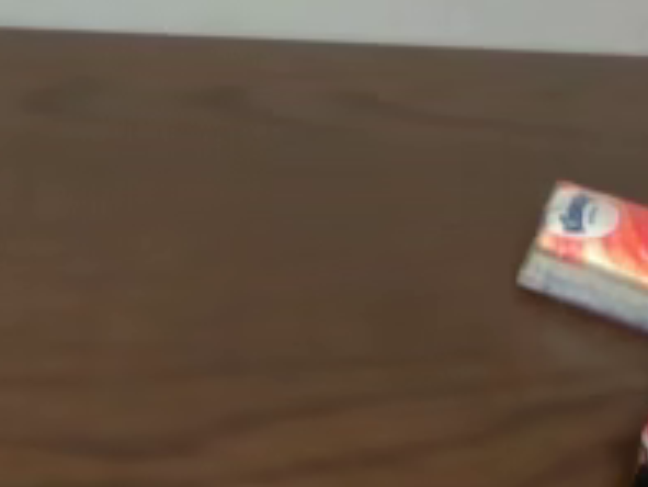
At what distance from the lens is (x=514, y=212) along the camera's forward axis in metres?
0.50

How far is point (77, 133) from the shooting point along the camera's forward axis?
49.2cm

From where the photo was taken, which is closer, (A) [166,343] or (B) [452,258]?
(A) [166,343]

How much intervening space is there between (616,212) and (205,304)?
0.543ft

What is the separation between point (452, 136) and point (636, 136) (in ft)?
0.31

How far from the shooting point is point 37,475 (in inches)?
12.49

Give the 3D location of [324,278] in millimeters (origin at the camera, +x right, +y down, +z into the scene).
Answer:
(-2, 13, 431)

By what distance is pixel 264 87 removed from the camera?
22.23 inches

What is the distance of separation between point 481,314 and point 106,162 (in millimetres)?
171

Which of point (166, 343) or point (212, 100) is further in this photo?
point (212, 100)

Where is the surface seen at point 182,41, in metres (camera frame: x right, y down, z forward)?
(-0.079, -0.113, 0.596)

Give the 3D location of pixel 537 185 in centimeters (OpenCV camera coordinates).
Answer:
(9.3, -2.7, 52.2)

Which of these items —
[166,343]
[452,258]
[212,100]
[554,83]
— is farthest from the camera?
[554,83]

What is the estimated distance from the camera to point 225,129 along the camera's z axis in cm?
51.9

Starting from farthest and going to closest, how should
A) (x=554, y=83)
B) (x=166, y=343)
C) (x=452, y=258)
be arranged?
1. (x=554, y=83)
2. (x=452, y=258)
3. (x=166, y=343)

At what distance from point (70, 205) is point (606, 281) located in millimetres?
207

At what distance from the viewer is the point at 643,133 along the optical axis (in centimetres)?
58.6

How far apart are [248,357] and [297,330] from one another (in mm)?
26

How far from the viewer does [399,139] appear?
1.766 ft

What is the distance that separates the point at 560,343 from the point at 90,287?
173 mm

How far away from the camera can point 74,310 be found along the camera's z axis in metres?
0.39

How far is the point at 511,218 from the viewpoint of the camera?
0.49m
